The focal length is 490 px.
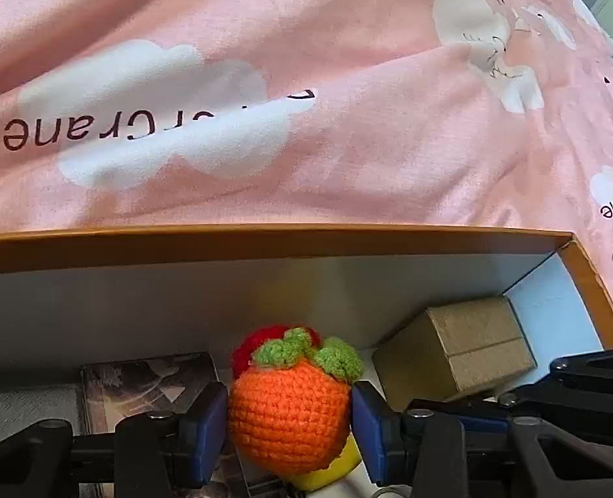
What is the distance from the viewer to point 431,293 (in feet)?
0.73

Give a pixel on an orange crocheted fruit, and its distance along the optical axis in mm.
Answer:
(290, 417), 136 mm

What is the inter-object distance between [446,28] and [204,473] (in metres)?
0.42

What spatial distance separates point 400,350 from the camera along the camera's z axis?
248 mm

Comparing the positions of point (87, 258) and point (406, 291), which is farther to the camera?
point (406, 291)

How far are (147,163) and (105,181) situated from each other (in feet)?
0.08

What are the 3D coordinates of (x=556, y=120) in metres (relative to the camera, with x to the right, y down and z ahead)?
(0.312, -0.164, 0.543)

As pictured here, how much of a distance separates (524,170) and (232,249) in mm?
334

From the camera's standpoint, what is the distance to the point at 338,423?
140mm

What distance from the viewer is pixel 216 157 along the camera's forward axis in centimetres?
25.0

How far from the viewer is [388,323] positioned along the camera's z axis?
0.786 ft

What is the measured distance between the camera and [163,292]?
0.15m

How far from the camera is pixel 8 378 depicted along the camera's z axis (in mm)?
164

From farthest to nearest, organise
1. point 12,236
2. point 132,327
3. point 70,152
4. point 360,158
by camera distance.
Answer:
point 360,158 → point 70,152 → point 132,327 → point 12,236

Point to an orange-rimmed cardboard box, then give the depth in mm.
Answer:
(195, 236), 130 mm

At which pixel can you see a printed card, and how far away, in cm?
(149, 384), 18.8 cm

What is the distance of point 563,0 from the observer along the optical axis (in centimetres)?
101.1

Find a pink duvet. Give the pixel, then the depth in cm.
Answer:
[227, 37], 26.6 cm

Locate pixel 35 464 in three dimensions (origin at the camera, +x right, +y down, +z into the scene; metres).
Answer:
(-0.048, 0.038, 0.072)

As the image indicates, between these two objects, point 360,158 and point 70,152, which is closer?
point 70,152
